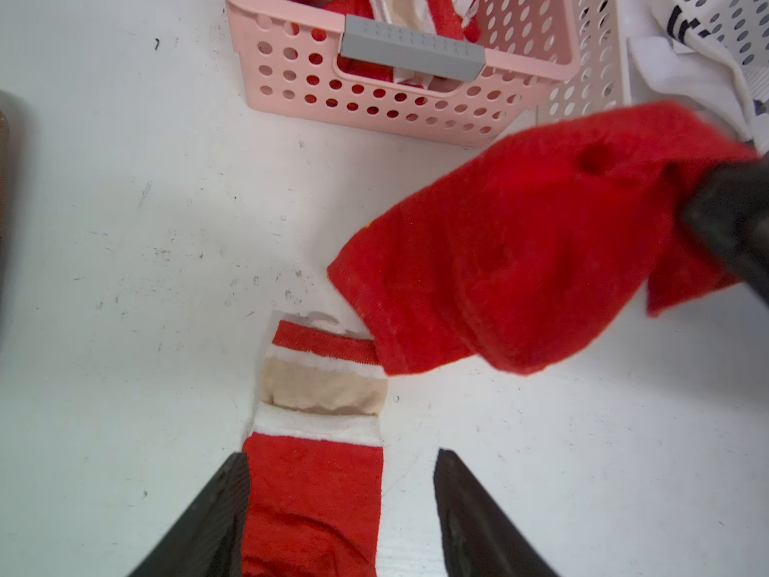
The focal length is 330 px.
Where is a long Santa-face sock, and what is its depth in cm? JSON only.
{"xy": [312, 449], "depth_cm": 18.6}
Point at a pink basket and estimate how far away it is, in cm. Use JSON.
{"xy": [296, 81], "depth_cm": 21.1}
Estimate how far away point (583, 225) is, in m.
0.099
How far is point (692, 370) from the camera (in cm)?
25.7
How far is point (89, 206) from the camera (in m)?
0.202
